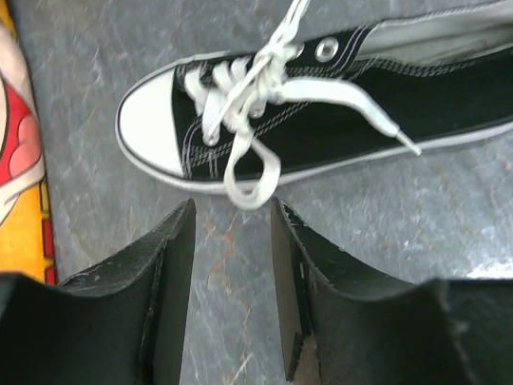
- lateral gap from the fingertips to the toe cap: left: 57 millimetres
- remaining stroke from fingertips to the toe cap: 94 millimetres
- depth to the shoe: 174 millimetres
